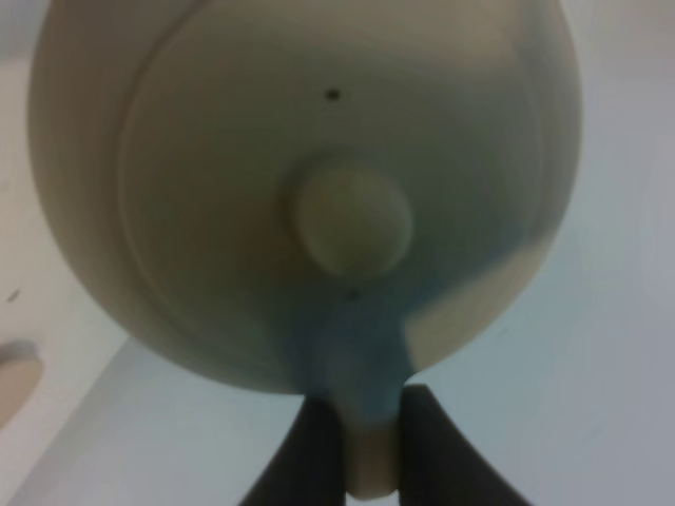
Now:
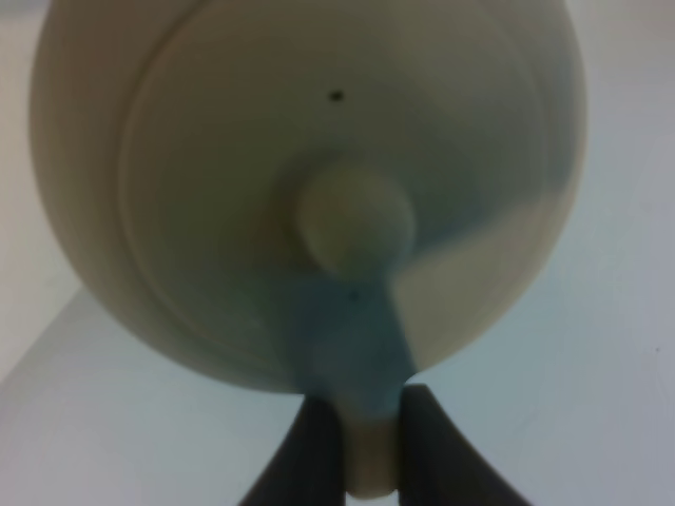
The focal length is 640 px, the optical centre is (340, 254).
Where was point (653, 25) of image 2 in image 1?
out of view
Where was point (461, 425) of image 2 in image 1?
[528, 430]
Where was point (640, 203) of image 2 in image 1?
out of view
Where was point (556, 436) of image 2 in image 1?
[629, 440]
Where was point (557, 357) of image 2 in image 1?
[625, 357]
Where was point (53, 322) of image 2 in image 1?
[125, 340]
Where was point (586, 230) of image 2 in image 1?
[647, 223]
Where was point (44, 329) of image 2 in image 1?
[118, 348]
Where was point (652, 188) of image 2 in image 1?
out of view
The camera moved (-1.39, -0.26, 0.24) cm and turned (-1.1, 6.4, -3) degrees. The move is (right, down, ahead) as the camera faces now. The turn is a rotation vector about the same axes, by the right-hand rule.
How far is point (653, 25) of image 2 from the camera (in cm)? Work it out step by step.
Match in image 1: out of view, so can't triangulate
Estimated depth ≈ 38.6 cm
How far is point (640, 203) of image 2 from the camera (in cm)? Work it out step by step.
Match in image 1: out of view, so can't triangulate
Estimated depth ≈ 40.9 cm
